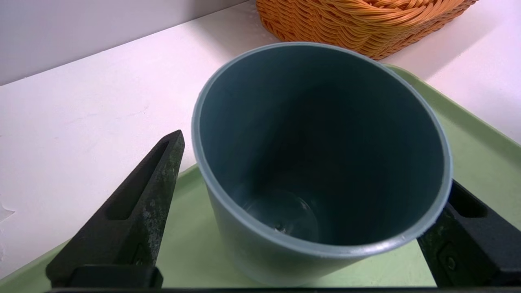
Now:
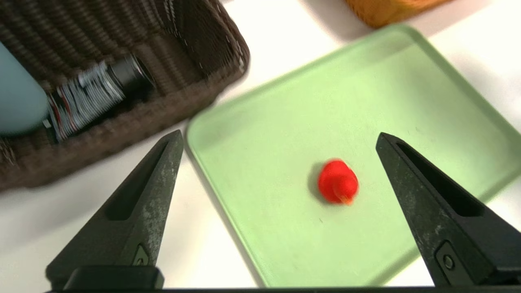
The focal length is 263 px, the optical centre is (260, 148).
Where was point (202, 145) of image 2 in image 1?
out of view
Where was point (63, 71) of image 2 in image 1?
out of view
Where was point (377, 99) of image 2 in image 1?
hidden
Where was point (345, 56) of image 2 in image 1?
hidden
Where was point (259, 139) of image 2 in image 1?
out of view
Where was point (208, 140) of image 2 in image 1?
out of view
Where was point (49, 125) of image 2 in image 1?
out of view
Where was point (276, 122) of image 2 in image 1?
out of view
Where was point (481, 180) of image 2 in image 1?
out of view
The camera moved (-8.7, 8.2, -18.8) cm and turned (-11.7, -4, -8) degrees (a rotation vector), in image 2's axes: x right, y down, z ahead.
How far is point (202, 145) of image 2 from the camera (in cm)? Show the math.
Match in image 1: out of view, so can't triangulate
Depth by eye ≈ 32.1 cm
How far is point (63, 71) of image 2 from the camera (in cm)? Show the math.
Match in image 1: out of view, so can't triangulate
Depth by eye ≈ 33.3 cm
